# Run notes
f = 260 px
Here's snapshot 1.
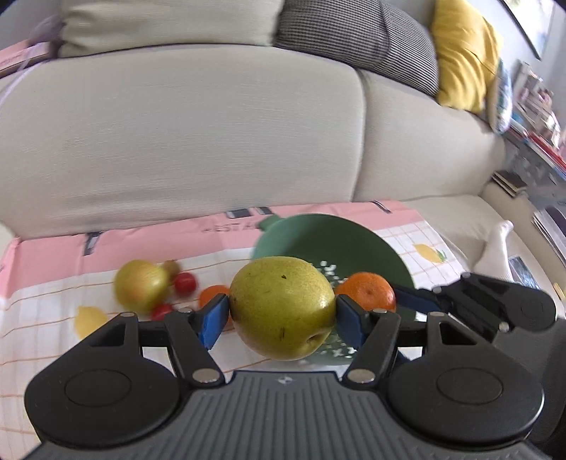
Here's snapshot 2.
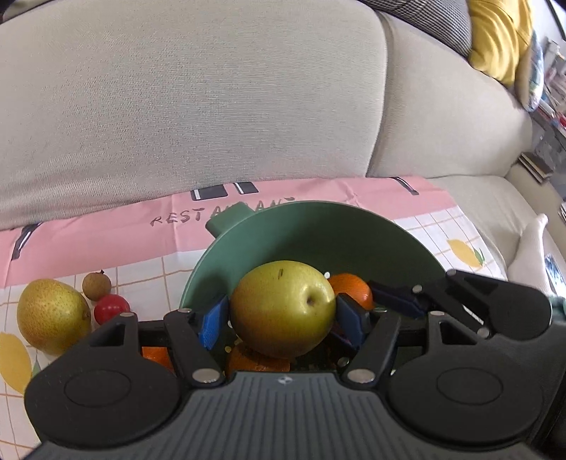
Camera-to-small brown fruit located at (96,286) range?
17.6 cm

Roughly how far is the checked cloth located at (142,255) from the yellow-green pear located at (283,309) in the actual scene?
17.1 cm

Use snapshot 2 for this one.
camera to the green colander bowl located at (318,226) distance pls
20.6 cm

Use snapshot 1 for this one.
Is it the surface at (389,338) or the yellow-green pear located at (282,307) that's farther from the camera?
the yellow-green pear located at (282,307)

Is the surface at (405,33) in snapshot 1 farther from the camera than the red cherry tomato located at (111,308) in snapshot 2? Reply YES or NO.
YES

